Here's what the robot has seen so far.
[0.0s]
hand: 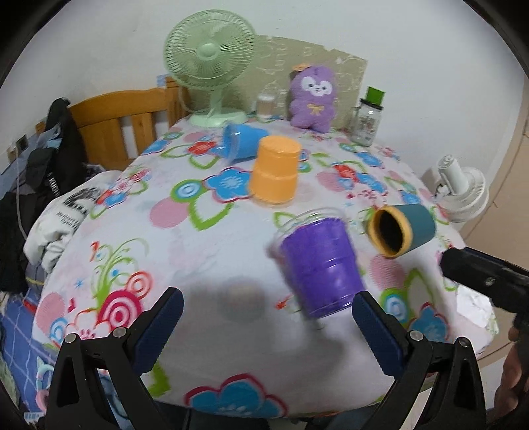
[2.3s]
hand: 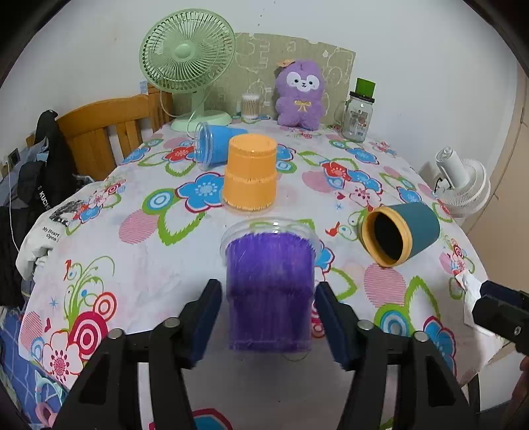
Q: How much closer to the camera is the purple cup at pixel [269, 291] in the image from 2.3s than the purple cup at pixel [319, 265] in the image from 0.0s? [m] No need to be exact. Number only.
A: 0.04
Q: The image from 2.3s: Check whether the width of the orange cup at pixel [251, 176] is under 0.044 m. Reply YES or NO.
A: NO.
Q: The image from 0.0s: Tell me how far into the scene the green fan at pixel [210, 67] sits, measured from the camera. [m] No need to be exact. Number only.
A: 0.33
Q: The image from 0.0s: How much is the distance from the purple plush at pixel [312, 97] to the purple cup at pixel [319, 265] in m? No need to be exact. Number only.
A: 0.52
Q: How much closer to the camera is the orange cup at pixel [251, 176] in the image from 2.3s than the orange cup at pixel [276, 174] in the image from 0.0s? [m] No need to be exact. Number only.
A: 0.03
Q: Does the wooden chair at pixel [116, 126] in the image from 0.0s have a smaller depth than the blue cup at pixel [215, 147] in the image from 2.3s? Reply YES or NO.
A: NO.
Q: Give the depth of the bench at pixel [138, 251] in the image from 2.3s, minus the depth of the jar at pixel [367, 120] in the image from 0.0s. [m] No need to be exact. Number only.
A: -0.28
